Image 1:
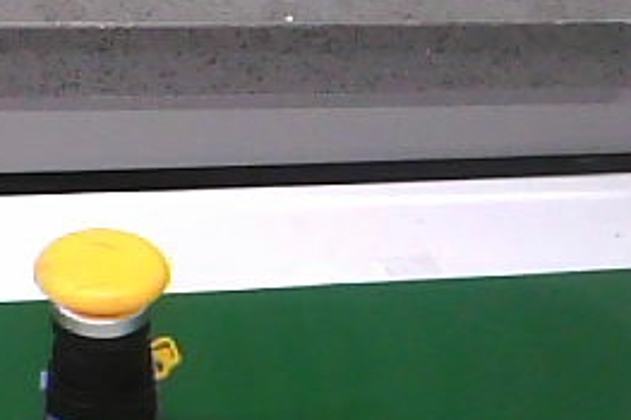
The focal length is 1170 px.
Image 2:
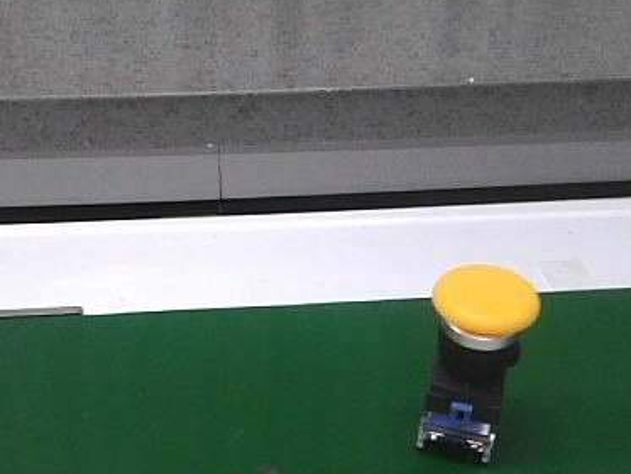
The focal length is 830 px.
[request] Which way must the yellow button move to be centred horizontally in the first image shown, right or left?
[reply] Right
